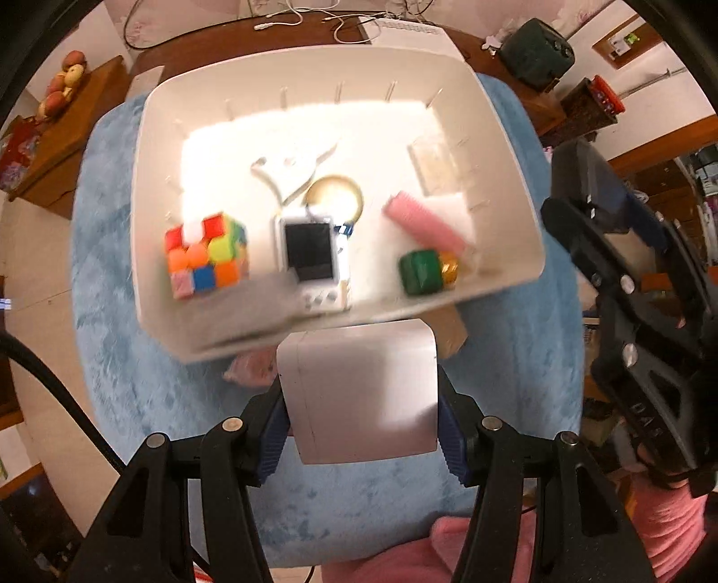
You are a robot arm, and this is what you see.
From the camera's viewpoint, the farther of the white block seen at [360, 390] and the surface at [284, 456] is the surface at [284, 456].
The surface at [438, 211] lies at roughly 26.0 cm from the camera.
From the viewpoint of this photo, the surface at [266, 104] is 22.1 cm away.
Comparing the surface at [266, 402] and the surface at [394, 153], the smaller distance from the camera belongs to the surface at [266, 402].
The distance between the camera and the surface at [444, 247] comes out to 24.3 cm.
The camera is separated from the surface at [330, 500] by 22.7 cm.
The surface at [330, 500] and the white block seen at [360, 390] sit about 22.8 cm from each other.
